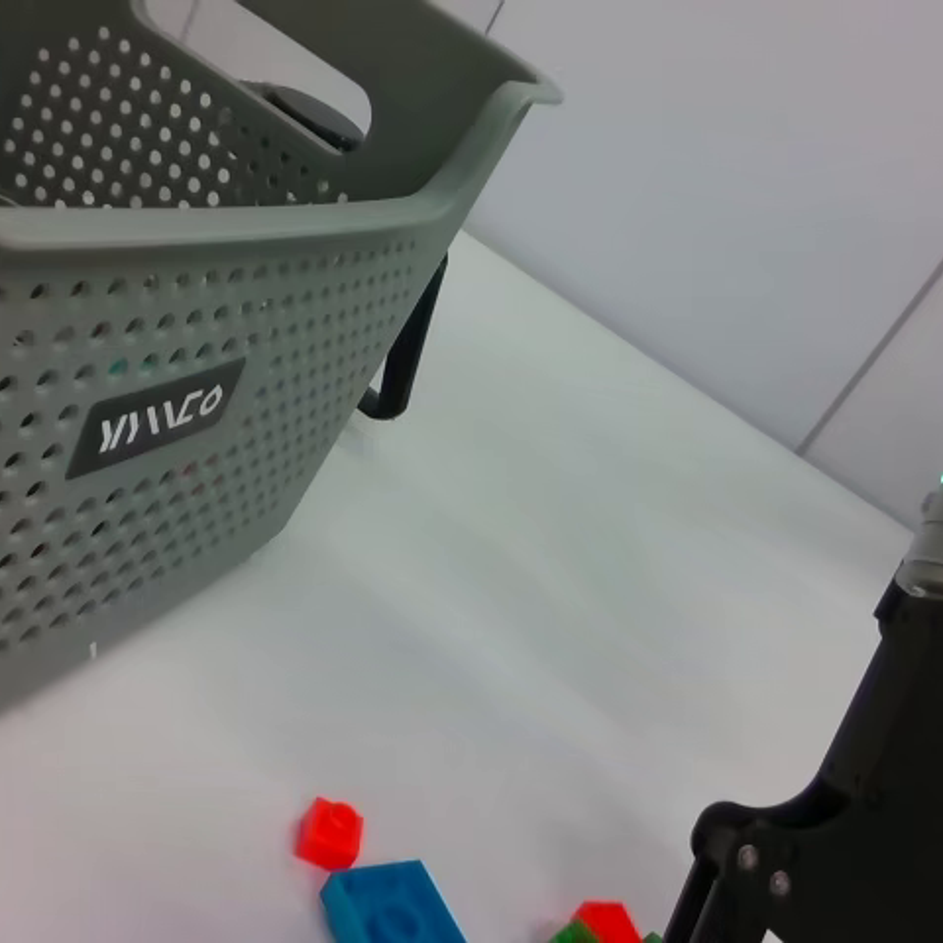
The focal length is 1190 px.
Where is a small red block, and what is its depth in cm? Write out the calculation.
Location: (329, 835)
Edge pixels: (322, 868), (338, 803)
Span in pixels = √((338 − 322)² + (868 − 803)²) = 67 px
True span ≈ 1.8 cm
Depth = focal length × true span ÷ span in pixels = 1190 × 1.8 ÷ 67 = 32.0 cm
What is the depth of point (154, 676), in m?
0.363
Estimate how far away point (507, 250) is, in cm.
97.3
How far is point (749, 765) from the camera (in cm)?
49.3
